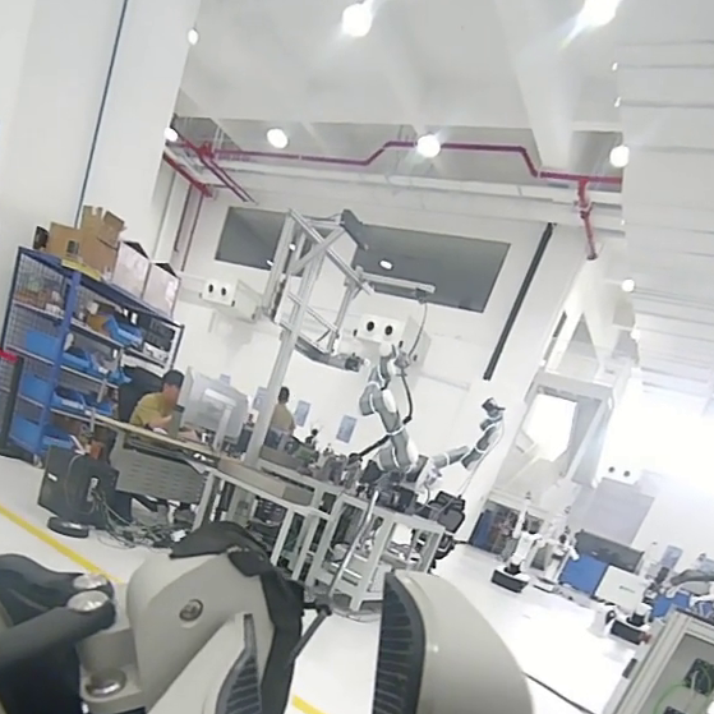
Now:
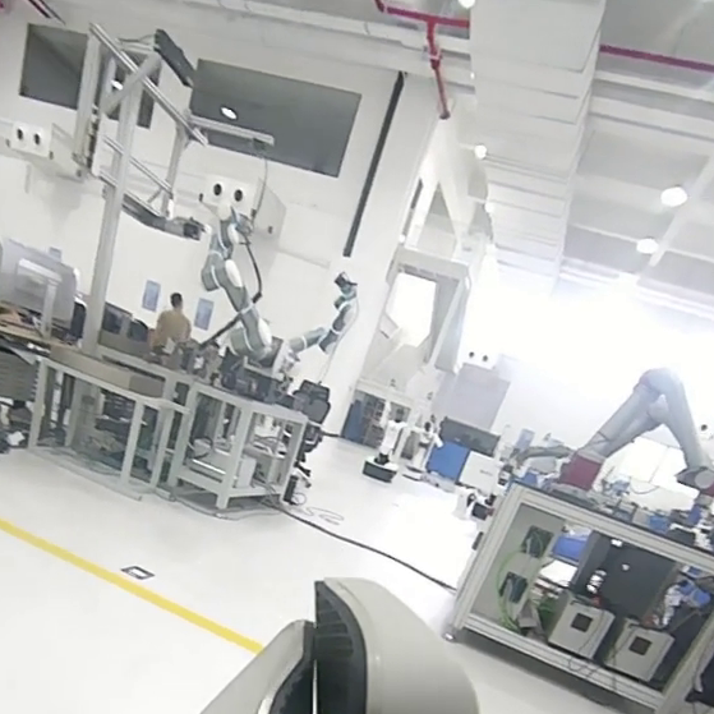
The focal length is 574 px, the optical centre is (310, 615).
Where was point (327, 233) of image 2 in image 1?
[469, 359]
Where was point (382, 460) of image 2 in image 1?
[513, 570]
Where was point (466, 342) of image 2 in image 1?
[606, 458]
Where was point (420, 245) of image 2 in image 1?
[561, 369]
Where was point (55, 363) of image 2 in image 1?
[221, 473]
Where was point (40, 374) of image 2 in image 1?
[207, 482]
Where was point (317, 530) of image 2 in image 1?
hidden
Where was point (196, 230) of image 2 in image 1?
[356, 363]
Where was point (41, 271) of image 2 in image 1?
[221, 398]
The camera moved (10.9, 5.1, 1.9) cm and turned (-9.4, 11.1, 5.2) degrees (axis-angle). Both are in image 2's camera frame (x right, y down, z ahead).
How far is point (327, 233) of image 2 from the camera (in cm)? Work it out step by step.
Same point in image 1: (469, 359)
Lens distortion: small
With the camera's turn undone = (469, 359) rotated by (9.4, -11.1, -5.2) degrees = (334, 237)
Shift in x = 334 - 327 = 7 px, too small to triangulate
Depth by eye ≈ 581.4 cm
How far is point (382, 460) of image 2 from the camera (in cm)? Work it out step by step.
Same point in image 1: (513, 570)
Lens distortion: small
With the camera's turn undone = (513, 570) rotated by (9.4, -11.1, -5.2) degrees = (389, 464)
Shift in x = 389 - 382 = 7 px, too small to triangulate
Depth by eye ≈ 643.0 cm
